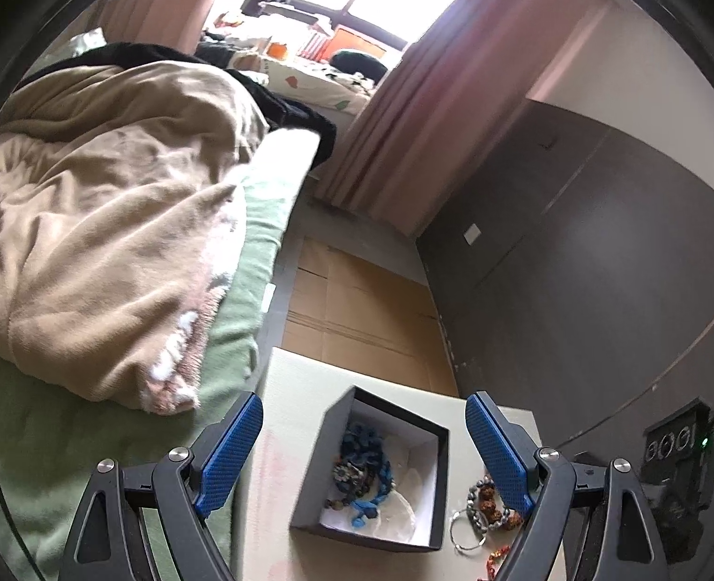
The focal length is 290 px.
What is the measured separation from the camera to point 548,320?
773 mm

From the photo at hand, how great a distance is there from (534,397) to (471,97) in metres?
1.36

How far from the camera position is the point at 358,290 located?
117.9 cm

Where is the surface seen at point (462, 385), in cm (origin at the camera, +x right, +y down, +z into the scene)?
(41.1, 36.4, 102.3)

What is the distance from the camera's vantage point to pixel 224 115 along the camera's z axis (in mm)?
360

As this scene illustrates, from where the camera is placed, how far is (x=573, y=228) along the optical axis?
77.3cm

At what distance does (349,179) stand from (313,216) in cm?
26.7

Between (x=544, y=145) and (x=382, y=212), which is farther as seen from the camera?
(x=382, y=212)

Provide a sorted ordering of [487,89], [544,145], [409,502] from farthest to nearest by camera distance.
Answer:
1. [487,89]
2. [544,145]
3. [409,502]

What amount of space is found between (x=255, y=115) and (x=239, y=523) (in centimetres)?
61.9

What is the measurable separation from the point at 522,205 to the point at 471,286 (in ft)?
1.40

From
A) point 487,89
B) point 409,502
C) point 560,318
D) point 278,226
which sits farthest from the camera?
point 487,89

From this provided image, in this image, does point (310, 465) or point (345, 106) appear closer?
point (310, 465)

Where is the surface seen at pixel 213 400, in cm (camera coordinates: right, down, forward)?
(-12.3, 9.0, 21.0)

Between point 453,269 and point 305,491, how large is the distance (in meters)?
1.30

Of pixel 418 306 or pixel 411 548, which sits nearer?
pixel 411 548

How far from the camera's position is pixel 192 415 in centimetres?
18.9

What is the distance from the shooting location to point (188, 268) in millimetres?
246

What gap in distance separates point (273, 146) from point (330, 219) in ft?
2.67

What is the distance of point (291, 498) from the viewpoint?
0.18 meters

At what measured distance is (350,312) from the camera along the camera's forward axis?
1.06m

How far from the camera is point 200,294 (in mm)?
241

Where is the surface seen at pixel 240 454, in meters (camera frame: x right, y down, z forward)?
(-0.041, 0.056, 0.082)
